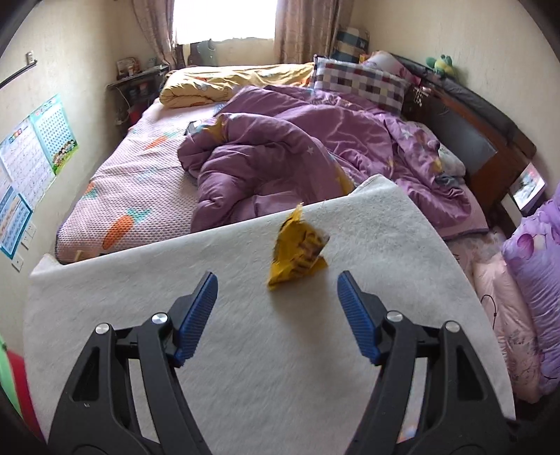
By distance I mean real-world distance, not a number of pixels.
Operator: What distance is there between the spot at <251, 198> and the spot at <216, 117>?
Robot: 41.8 cm
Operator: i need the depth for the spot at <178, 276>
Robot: 16.4 cm
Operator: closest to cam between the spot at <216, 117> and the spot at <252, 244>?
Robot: The spot at <252, 244>
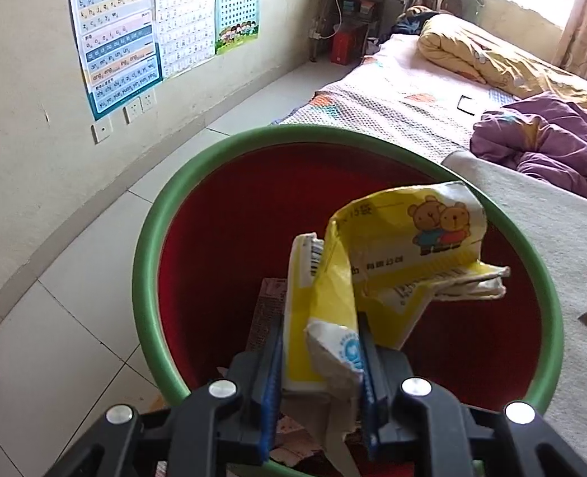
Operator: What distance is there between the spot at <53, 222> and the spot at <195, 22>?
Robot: 109.0 cm
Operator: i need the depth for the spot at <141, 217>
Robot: 135.1 cm
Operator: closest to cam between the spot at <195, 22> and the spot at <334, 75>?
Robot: The spot at <195, 22>
